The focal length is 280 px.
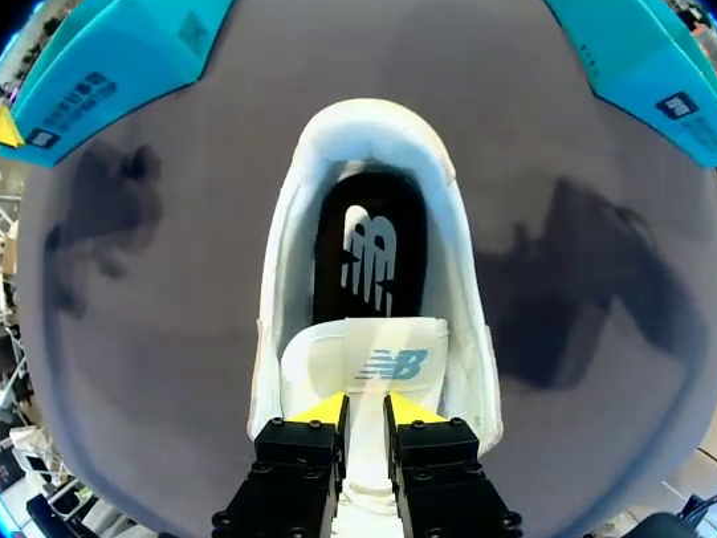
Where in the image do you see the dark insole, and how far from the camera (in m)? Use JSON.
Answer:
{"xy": [370, 249], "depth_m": 0.146}

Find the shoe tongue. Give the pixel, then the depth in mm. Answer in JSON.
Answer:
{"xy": [375, 361], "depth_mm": 101}

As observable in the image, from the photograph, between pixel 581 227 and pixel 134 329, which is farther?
pixel 134 329

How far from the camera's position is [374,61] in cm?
18.8

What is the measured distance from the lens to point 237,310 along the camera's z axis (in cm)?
19.5

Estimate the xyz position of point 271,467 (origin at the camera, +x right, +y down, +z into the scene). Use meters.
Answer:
(-0.027, 0.058, 0.064)

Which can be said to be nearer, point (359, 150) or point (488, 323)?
point (359, 150)

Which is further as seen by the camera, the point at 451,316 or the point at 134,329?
the point at 134,329

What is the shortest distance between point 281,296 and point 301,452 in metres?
0.063

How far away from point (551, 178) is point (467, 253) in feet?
0.518

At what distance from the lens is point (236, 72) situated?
19.4 cm

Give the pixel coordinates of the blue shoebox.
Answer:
(126,45)

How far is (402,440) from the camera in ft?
0.236

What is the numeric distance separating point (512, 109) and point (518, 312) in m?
0.170

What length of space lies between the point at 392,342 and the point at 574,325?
189 millimetres

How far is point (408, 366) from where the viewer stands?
10.1cm

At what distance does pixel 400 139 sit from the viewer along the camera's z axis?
76mm

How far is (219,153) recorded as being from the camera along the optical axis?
0.640 feet

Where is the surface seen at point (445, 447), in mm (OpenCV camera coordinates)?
(26, 52, 67)

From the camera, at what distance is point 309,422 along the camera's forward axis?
3.18 inches
